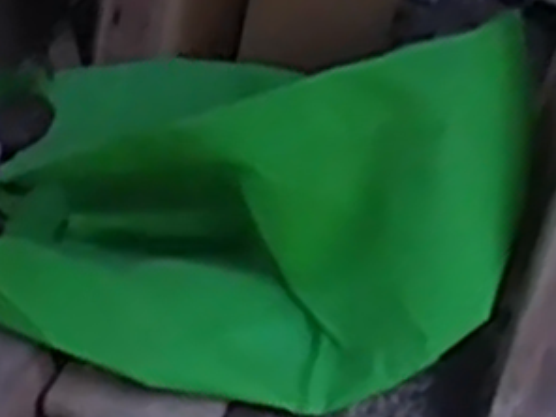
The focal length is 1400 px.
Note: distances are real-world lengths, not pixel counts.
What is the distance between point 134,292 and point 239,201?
0.109 metres

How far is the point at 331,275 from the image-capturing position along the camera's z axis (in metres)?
1.034

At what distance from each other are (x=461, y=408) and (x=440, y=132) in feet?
0.750

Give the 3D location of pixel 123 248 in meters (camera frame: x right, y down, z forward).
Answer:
(-0.125, 0.033, 1.125)

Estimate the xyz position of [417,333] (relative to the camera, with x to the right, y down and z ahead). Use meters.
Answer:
(0.100, 0.090, 1.009)

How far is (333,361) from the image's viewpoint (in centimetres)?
104.6

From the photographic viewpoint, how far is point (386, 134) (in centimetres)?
97.1

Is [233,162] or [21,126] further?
[21,126]

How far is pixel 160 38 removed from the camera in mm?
1229

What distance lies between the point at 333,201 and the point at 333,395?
147mm

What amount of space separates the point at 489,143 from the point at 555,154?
0.744 ft

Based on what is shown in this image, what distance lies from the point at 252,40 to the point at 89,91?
0.186 metres

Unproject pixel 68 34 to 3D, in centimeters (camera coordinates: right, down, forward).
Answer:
(-20.4, -17.0, 136.2)

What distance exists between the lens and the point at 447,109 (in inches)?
36.98

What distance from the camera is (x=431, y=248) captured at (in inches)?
39.01

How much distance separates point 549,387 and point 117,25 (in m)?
0.518

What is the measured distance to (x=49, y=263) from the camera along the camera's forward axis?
1.000 metres

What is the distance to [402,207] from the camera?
3.240 ft

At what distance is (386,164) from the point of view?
980 millimetres

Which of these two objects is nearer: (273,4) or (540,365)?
(540,365)
